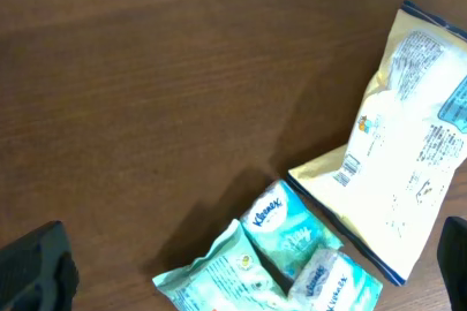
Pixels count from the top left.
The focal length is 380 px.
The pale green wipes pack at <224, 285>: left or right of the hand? Left.
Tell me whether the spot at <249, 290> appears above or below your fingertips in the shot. The spot at <249, 290> appears below the fingertips in the shot.
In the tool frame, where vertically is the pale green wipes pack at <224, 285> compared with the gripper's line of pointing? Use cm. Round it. Around 18cm down, I think.
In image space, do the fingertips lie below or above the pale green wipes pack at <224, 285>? In the frame, the fingertips are above the pale green wipes pack at <224, 285>.
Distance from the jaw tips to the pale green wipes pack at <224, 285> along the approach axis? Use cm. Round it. About 13cm.
